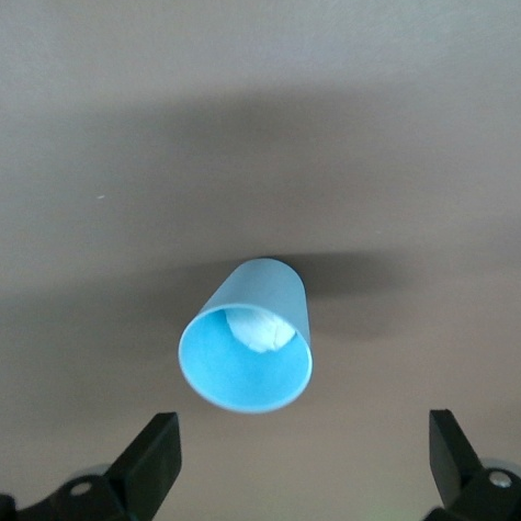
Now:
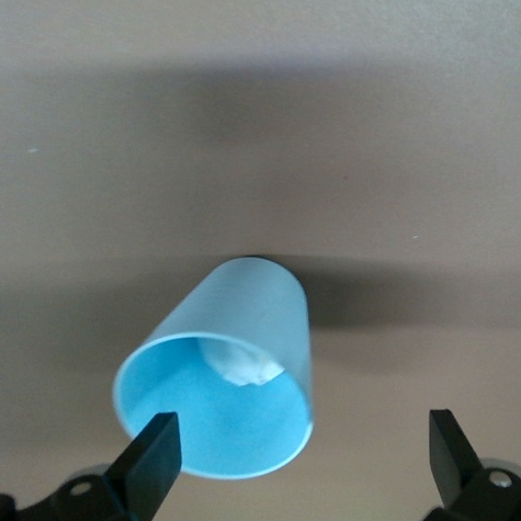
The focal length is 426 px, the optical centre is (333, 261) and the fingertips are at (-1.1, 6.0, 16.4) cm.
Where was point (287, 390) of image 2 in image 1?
[294, 351]
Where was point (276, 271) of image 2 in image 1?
[282, 267]
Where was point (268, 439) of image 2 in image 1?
[282, 385]
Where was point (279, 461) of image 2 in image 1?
[291, 397]
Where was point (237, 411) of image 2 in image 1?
[260, 369]
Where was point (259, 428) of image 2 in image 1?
[276, 379]
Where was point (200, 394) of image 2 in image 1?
[233, 359]
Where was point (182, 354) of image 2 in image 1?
[218, 332]
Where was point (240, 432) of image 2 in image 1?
[263, 382]
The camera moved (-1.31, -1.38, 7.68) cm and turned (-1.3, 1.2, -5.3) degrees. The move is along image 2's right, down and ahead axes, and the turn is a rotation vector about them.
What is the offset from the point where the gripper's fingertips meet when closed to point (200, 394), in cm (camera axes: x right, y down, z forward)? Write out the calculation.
Match in image 1: (233, 359)
Lens distortion: small
Without the rotation = (233, 359) rotated by (1.3, -1.2, 5.3) degrees = (216, 339)
Disparity in y = 339 - 394 = -55 px
Pixels from centre = 339 - 261 = 78 px
Depth = (focal length * move down - pixels from centre * move ahead) / disparity = (426 * (-1.38) - 78 * 7.68) / (-55) = (-587.88 - 599.04) / (-55) = -1186.92 / (-55) = 21.6 cm
Right of the camera = (x - centre x) * depth / focal length = (200 - 333) * 21.6 / 426 = -6.7 cm
Down from the camera = (y - centre y) * depth / focal length = (394 - 261) * 21.6 / 426 = 6.7 cm
From the fingertips = (right, down, depth) - fingertips = (-6.7, 6.7, 21.6) - (-1.1, 6.0, 16.4) = (-5.6, 0.7, 5.2) cm
Is that point where the fingertips would close? no
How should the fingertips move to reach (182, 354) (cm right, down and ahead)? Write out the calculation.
Match in image 1: (218, 332)
Lens distortion: small
Without the rotation = (218, 332) rotated by (1.3, -1.2, 5.3) degrees = (203, 311)
Disparity in y = 311 - 354 = -43 px
Pixels from centre = 311 - 261 = 50 px
Depth = (focal length * move down - pixels from centre * move ahead) / disparity = (426 * (-1.38) - 50 * 7.68) / (-43) = (-587.88 - 384) / (-43) = -971.88 / (-43) = 22.6 cm
Right of the camera = (x - centre x) * depth / focal length = (182 - 333) * 22.6 / 426 = -8.0 cm
Down from the camera = (y - centre y) * depth / focal length = (354 - 261) * 22.6 / 426 = 4.9 cm
From the fingertips = (right, down, depth) - fingertips = (-8.0, 4.9, 22.6) - (-1.1, 6.0, 16.4) = (-6.9, -1.1, 6.2) cm
Is that point where the fingertips would close? no
